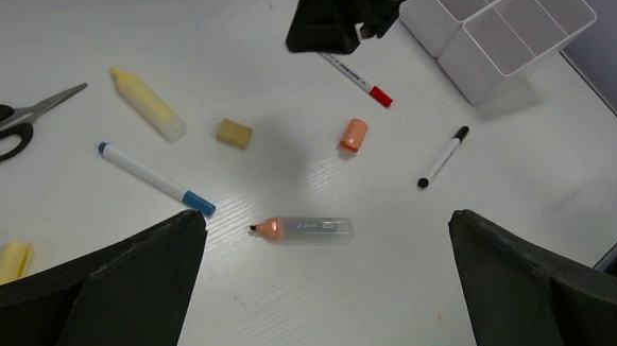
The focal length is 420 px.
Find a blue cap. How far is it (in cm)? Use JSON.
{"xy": [192, 201], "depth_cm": 38.8}
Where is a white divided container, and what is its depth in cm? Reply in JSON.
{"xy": [501, 44], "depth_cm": 55.2}
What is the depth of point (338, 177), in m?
0.458
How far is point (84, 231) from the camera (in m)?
0.351
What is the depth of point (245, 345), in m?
0.351
